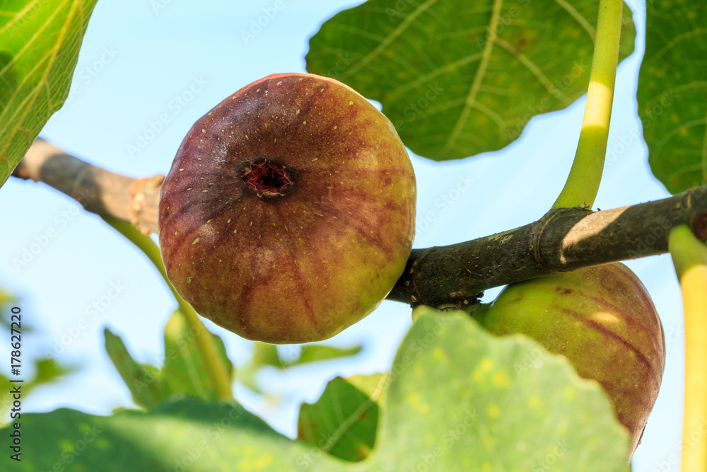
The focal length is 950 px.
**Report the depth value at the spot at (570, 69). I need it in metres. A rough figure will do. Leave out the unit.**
0.24

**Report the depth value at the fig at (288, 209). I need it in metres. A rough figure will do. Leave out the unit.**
0.18

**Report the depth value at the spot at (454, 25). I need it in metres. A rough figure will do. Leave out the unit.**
0.24

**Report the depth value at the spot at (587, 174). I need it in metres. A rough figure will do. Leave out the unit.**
0.18

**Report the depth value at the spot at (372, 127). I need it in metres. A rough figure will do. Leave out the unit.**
0.18

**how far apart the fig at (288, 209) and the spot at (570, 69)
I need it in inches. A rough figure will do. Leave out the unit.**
4

